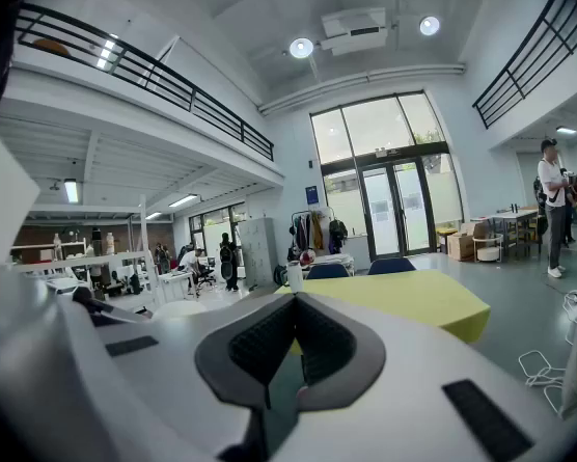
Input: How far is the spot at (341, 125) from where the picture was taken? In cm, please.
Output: 366 centimeters
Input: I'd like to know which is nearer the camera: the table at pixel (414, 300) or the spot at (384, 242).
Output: The table at pixel (414, 300)
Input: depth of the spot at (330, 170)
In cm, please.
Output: 387 centimeters
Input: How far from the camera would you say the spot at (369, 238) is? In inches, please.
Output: 142 inches
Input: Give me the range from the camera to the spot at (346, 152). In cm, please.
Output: 369 centimeters
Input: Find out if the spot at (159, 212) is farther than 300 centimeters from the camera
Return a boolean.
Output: True
